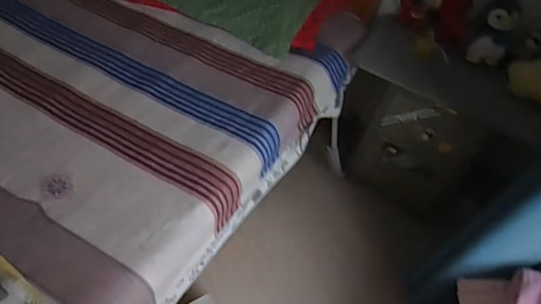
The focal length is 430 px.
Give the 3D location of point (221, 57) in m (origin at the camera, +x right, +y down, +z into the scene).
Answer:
(-0.173, -0.321, 1.477)

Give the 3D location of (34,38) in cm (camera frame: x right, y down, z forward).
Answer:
(-81.8, -39.3, 139.7)

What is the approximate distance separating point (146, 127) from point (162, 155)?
0.395ft

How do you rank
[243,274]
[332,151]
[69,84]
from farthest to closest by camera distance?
[332,151]
[243,274]
[69,84]

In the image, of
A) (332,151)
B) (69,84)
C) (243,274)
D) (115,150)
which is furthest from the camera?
(332,151)

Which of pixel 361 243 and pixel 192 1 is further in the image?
pixel 361 243

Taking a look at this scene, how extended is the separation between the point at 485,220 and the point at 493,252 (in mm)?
99

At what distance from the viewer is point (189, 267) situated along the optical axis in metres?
1.122

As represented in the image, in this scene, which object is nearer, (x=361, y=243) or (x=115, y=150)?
(x=115, y=150)

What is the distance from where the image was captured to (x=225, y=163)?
1167mm

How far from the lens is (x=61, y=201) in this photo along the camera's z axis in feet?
3.270

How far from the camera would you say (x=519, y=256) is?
1.301 m

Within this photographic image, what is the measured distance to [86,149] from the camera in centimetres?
111.9

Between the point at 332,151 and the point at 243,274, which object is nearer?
the point at 243,274

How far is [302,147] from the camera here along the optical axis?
1.545 meters

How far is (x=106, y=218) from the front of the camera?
987 mm

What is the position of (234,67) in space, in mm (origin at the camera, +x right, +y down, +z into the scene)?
(-126, -280, 1443)

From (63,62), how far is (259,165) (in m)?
0.721

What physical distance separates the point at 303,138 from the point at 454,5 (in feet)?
2.506

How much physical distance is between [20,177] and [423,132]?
131.1 cm

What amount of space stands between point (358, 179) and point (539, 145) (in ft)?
2.005

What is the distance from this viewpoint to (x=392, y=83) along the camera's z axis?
1.649 m

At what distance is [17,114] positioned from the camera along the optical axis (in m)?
1.173
